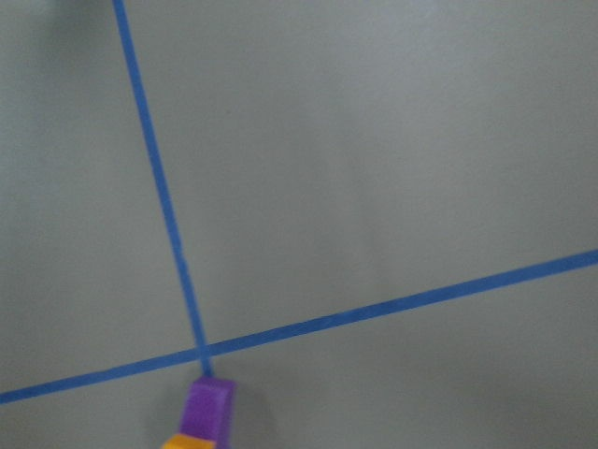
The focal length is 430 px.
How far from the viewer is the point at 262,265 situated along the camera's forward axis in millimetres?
353

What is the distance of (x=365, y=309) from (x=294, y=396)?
0.297 ft

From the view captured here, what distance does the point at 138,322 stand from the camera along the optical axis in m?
0.374

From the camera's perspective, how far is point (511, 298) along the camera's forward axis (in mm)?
314

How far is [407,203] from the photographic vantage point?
1.086ft

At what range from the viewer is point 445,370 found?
0.322 metres

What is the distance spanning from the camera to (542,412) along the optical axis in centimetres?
30.8

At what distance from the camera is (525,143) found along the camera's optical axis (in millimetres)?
315

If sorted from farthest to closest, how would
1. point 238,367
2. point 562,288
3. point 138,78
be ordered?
1. point 138,78
2. point 238,367
3. point 562,288

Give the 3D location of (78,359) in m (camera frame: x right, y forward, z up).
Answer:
(-0.198, 0.385, -0.122)

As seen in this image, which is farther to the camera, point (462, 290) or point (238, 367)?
point (238, 367)

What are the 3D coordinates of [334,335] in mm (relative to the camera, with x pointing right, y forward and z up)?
(27, 339, -88)

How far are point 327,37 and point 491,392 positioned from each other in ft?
0.979

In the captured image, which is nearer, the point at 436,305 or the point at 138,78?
the point at 436,305

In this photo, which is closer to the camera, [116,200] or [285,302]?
[285,302]

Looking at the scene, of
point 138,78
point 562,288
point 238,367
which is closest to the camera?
point 562,288

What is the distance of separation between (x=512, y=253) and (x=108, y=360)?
344 millimetres

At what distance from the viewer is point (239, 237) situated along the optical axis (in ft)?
1.175

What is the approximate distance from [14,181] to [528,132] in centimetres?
44.5

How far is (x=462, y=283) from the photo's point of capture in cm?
32.1

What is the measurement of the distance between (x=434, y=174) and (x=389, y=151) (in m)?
0.039

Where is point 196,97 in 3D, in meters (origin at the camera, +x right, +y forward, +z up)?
(-0.089, 0.370, 0.107)

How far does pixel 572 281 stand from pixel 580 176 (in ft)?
0.246
